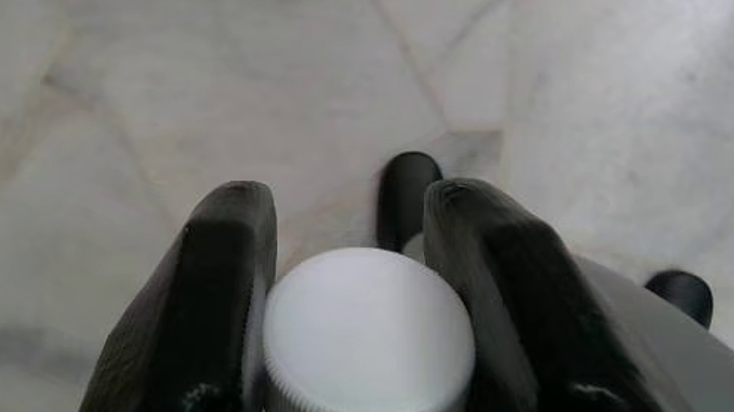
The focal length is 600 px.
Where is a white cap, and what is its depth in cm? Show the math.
Position in the image: (368, 334)
Opposite edges: (269, 373), (472, 365)
Size in pixels = √((472 − 269)² + (373 − 365)²) = 203 px
True size ≈ 2.4 cm
Distance = focal length × true size / size in pixels = 600 × 2.4 / 203 = 7.1 cm
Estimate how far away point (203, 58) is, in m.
0.68
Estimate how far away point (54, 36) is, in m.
0.72
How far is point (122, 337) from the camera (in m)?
0.06
